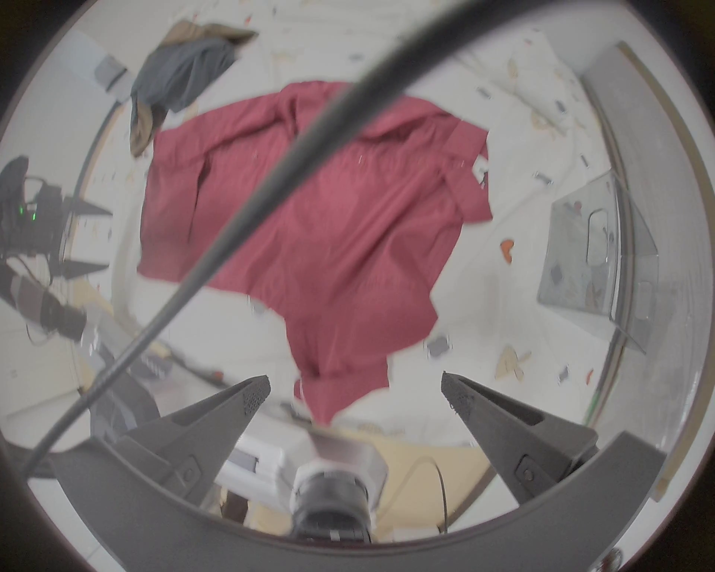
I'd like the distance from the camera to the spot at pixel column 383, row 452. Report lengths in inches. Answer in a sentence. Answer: From where the picture was taken, the spot at pixel column 383, row 452 is about 10.8 inches away.
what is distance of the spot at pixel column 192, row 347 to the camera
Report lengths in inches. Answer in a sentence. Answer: The depth of the spot at pixel column 192, row 347 is 11.0 inches.
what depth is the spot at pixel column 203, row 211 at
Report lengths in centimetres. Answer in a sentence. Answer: In this image, the depth of the spot at pixel column 203, row 211 is roughly 26.5 centimetres.
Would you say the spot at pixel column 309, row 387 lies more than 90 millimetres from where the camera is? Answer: yes
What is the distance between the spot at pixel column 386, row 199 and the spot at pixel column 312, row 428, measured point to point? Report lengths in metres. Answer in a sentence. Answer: The vector from the spot at pixel column 386, row 199 to the spot at pixel column 312, row 428 has a length of 0.349 metres.
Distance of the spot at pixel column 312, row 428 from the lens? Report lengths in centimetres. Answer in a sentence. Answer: The depth of the spot at pixel column 312, row 428 is 24.2 centimetres.
